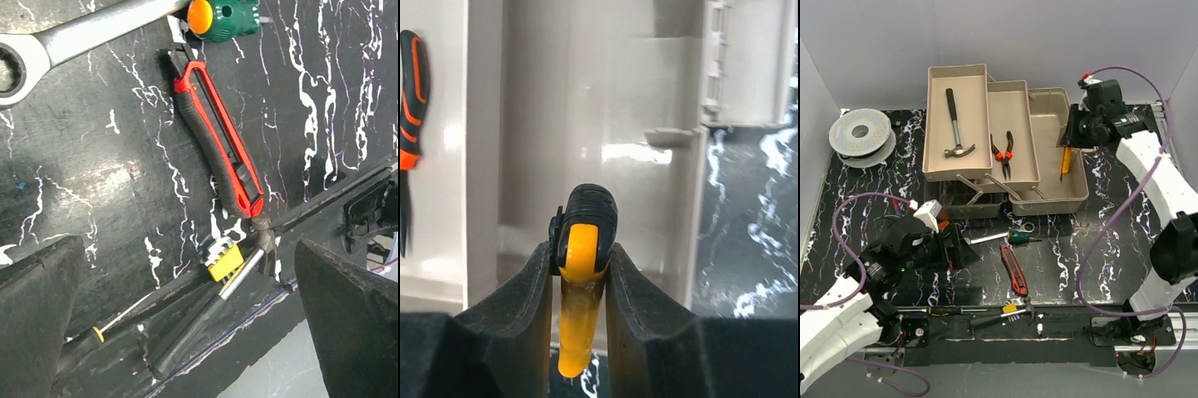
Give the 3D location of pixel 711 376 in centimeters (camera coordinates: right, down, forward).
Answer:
(1.2, 1.8, 3.7)

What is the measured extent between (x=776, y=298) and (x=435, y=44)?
14.20 inches

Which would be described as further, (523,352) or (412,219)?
(412,219)

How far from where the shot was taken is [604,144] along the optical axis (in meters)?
0.361

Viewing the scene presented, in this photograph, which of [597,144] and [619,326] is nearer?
[619,326]

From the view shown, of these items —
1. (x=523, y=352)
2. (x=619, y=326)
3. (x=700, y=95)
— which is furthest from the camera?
(x=700, y=95)

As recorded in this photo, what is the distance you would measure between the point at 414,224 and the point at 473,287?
0.085m

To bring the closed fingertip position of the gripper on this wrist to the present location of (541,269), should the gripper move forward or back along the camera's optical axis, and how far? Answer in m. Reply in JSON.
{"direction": "back", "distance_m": 0.041}

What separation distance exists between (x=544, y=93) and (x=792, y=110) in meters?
0.235

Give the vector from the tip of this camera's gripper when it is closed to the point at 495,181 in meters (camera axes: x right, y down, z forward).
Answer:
(-0.063, -0.032, 0.095)

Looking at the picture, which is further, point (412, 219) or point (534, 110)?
point (534, 110)

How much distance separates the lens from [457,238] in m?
0.259

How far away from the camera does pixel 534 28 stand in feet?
1.196

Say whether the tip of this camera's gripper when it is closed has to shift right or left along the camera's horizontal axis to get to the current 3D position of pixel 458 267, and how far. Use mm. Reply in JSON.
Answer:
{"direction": "left", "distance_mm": 96}

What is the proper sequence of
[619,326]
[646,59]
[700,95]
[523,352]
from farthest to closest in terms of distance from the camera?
[646,59] > [700,95] > [619,326] > [523,352]

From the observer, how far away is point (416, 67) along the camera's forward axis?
0.798 feet

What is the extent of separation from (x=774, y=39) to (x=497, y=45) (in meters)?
0.183

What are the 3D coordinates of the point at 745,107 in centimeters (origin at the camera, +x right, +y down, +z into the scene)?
(9.8, -6.2, 24.5)

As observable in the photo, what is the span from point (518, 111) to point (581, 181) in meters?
0.102

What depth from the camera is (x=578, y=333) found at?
13.8 centimetres

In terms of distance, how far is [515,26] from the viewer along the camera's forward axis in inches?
14.52

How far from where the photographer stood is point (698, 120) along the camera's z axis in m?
0.239

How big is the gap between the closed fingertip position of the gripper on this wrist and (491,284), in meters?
0.120

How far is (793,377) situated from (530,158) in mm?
363

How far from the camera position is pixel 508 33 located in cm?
37.1

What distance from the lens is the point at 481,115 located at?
0.222m

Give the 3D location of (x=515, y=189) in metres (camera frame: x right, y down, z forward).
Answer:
(-0.091, -0.010, 0.383)
